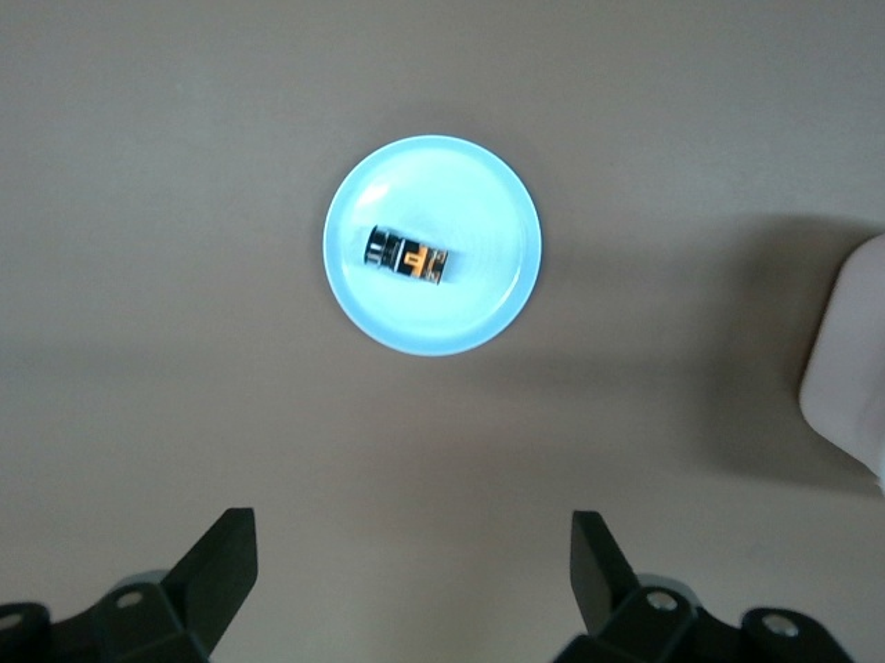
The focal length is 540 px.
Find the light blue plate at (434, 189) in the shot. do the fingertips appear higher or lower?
lower

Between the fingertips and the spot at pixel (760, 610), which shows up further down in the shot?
the spot at pixel (760, 610)

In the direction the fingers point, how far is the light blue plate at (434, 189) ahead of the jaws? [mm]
308

